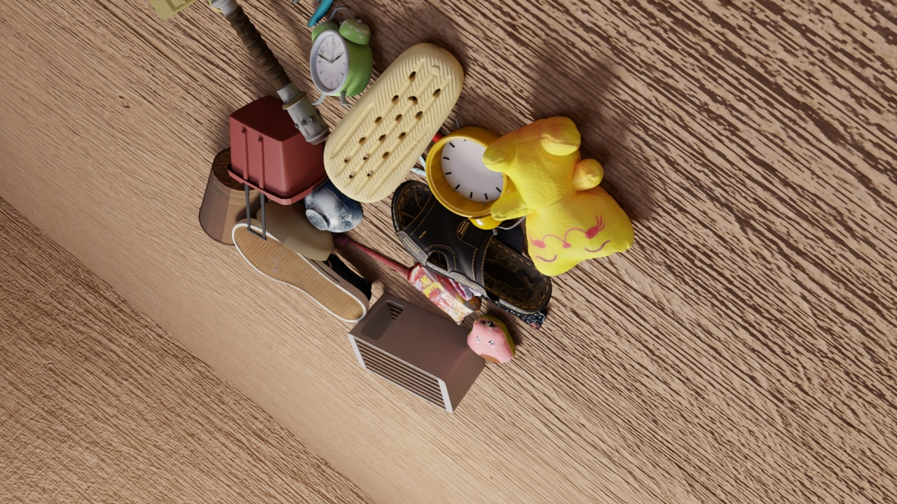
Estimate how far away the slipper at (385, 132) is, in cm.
83.1
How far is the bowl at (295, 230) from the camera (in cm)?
117.5
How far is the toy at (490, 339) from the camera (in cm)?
110.9
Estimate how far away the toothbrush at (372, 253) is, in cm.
118.5
